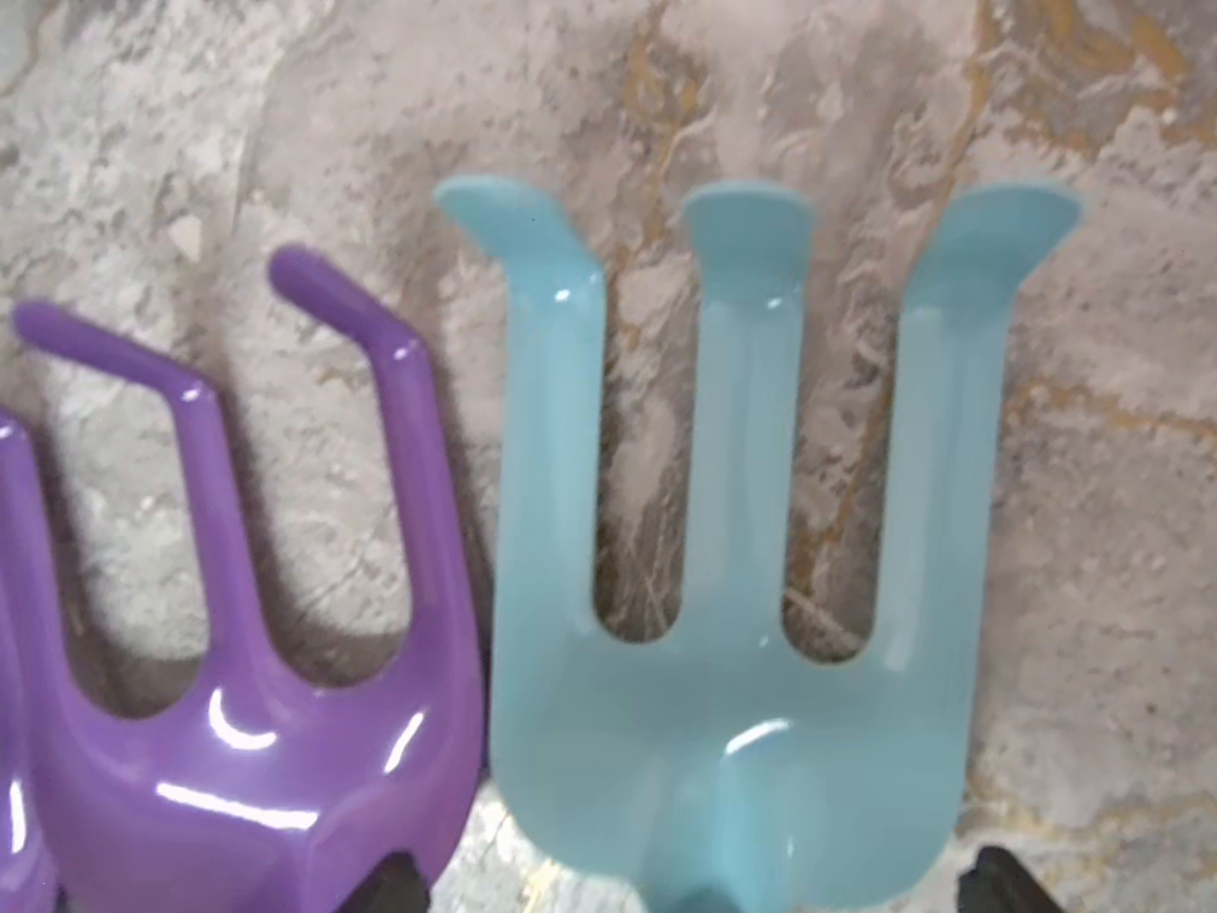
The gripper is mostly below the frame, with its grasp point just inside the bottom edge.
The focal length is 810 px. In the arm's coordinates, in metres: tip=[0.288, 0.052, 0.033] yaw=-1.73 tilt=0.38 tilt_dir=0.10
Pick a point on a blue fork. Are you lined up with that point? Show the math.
Blue fork: pixel (721, 628)
Where the gripper would land: (720, 817)
Gap right in the picture ≈ -0.001 m
Gap up in the picture ≈ 0.025 m
Picture right, in the arm's axes = (cos(yaw), sin(yaw)) = (cos(-1.73), sin(-1.73)) = (-0.159, -0.987)
Picture up, in the arm's axes = (-sin(yaw), cos(yaw)) = (0.987, -0.159)
Move = gap right × picture right + gap up × picture up = -0.001 × (-0.159, -0.987) + 0.025 × (0.987, -0.159) = (0.025, -0.003) m
Goal = tip + move = (0.288, 0.052) + (0.025, -0.003) = (0.313, 0.049) m
Length of the move = √(0.025² + (-0.003)²) = 0.025 m
Lined up (within 0.02 m)? 0.025 ≥ 0.02, so no
